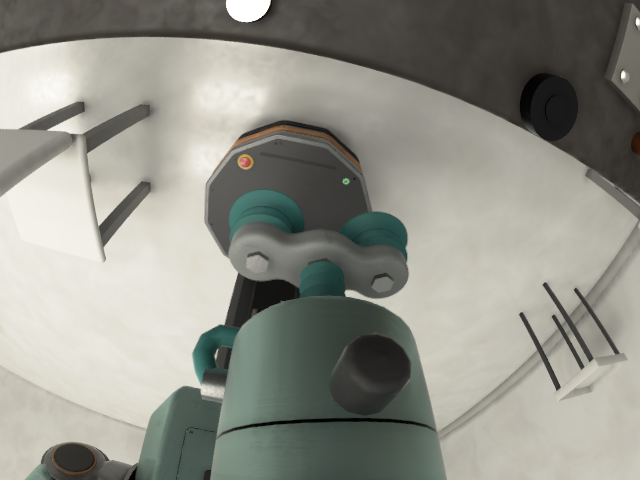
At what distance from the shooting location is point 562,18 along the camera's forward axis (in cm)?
22.3

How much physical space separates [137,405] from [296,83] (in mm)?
3523

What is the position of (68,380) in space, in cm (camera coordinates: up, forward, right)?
(-167.6, 251.5, -300.1)

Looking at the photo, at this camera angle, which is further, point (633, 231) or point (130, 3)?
point (633, 231)

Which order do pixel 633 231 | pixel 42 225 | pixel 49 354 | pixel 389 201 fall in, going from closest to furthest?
pixel 42 225
pixel 389 201
pixel 633 231
pixel 49 354

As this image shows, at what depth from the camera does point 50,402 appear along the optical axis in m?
2.823

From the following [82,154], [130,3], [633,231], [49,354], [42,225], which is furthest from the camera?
[49,354]

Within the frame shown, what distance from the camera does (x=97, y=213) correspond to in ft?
4.069

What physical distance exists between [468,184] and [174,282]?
1520mm

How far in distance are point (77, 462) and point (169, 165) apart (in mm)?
1117

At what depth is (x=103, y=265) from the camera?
1.438 metres

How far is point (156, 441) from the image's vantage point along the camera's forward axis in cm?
28.6

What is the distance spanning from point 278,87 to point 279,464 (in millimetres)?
1097

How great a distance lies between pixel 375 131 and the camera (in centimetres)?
106.9

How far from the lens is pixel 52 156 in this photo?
513 mm

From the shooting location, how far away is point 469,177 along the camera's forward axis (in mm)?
1174

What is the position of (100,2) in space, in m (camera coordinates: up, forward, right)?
(0.275, 0.213, -0.254)

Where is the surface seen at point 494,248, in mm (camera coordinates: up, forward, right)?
(-44, 1401, 896)

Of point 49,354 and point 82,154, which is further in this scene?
point 49,354

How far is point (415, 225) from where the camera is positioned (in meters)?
1.315

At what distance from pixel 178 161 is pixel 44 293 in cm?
171.5

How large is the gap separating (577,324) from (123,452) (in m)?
5.226
